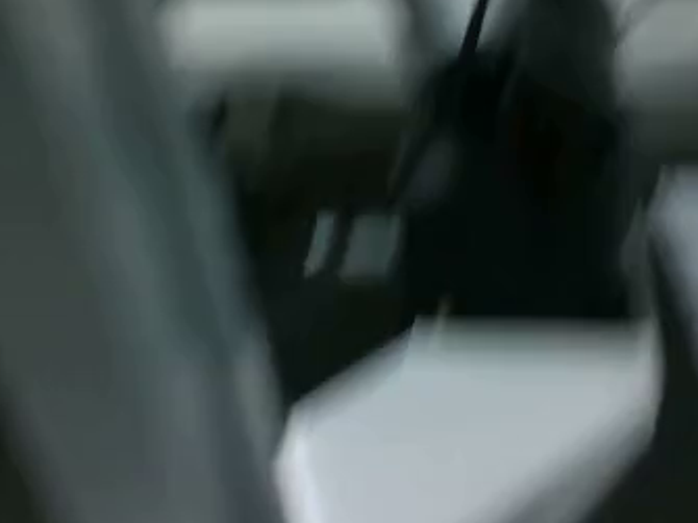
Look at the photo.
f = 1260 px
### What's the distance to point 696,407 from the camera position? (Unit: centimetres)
54.0 cm

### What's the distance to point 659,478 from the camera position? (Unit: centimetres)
51.8 cm

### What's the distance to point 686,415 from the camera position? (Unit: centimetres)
53.9 cm

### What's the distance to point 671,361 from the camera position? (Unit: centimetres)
55.9 cm

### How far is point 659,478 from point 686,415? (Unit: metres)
0.035 m

